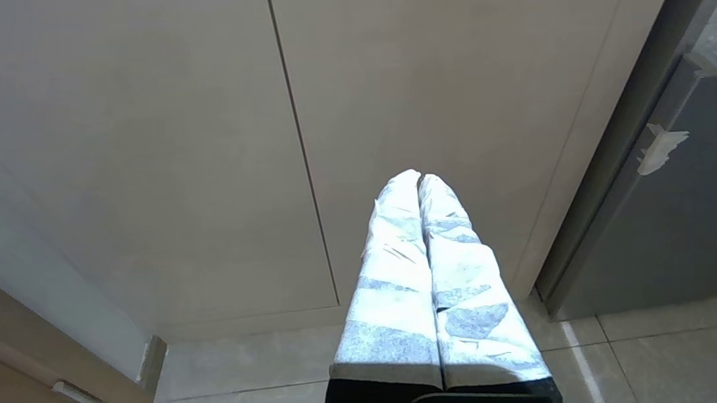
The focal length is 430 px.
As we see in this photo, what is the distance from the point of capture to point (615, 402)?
1.011 meters

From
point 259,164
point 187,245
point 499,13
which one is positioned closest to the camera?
point 499,13

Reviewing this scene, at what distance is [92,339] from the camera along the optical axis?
3.266 ft

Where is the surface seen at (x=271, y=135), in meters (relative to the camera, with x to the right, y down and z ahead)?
(-0.139, -0.106, 0.703)

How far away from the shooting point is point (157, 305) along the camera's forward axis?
1109 mm

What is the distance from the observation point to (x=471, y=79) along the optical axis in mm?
639

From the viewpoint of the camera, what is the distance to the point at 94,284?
3.315ft

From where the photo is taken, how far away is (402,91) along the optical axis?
2.131 ft

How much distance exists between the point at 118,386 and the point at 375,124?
0.889 metres

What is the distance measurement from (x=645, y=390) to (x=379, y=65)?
41.02 inches

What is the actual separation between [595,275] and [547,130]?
432 millimetres

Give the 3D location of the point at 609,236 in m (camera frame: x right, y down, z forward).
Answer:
(0.509, 0.071, 0.838)

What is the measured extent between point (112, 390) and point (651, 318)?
1382 millimetres

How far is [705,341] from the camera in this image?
1.064m

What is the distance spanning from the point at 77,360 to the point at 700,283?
1488 mm

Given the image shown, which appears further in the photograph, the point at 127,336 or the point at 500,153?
the point at 127,336

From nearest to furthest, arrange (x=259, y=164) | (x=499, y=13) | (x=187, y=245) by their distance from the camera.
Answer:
(x=499, y=13) < (x=259, y=164) < (x=187, y=245)

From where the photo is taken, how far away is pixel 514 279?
43.49 inches

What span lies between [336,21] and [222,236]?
51.6 cm

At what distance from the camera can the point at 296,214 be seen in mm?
858

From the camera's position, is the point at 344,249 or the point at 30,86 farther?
the point at 344,249

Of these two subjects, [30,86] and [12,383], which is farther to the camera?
[12,383]

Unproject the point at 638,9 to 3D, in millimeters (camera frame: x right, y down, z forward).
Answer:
(385, -265, 571)
